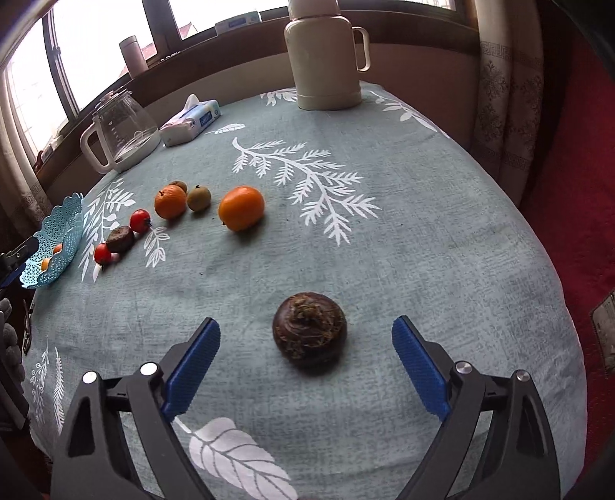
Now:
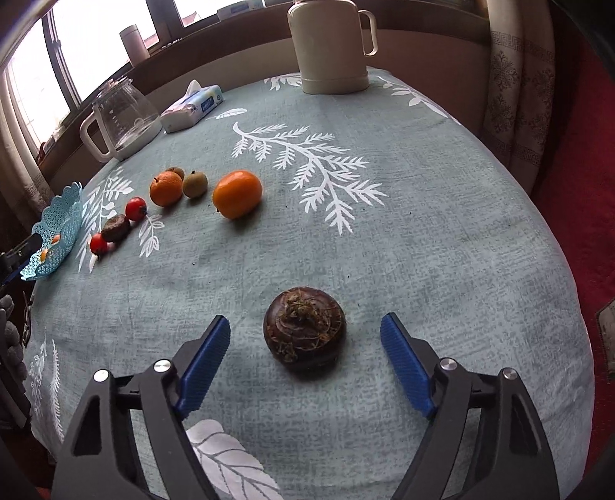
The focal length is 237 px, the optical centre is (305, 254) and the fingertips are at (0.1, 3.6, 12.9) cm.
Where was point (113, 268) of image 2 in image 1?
[119, 278]
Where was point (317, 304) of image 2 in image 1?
[321, 306]
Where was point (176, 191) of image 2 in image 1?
[180, 205]
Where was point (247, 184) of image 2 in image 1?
[251, 199]
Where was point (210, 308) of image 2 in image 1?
[220, 314]
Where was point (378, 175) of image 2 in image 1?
[372, 190]
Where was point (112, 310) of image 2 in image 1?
[120, 318]
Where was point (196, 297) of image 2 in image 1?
[205, 305]
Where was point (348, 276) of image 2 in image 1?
[346, 283]
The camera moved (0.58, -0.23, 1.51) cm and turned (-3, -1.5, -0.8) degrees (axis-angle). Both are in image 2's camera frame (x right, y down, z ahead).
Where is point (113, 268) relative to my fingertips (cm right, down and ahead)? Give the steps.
In image 1: (119, 278)
Lens distortion: too large to triangulate
Depth ≈ 19.3 cm
Right of the camera ≈ -20.8 cm
Down from the camera ≈ 1.6 cm
Offset = (right, down, depth) - fingertips = (-20.8, 1.6, 19.3) - (0.1, 3.6, 12.9) = (-20.9, -2.0, 6.4) cm
Between the fingers? no
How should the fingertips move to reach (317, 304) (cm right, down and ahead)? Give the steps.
In image 1: (321, 306)
Lens distortion: too large to triangulate
Depth ≈ 11.2 cm
Right of the camera = (x - centre x) × depth / focal length = (317 - 305) × 11.2 / 237 = 0.6 cm
Down from the camera = (y - centre y) × depth / focal length = (304 - 254) × 11.2 / 237 = 2.4 cm
Offset = (right, down, depth) - fingertips = (0.6, 2.4, 11.2) - (0.1, 3.6, 12.9) = (0.5, -1.2, -1.7) cm
Between the fingers? maybe
